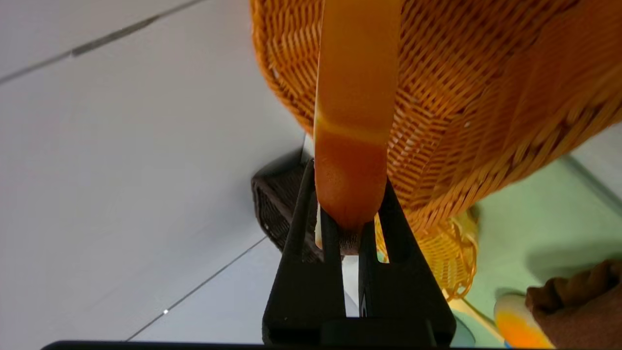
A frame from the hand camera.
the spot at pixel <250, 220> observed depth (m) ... 0.701
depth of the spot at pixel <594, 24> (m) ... 0.120
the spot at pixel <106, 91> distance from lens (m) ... 0.211
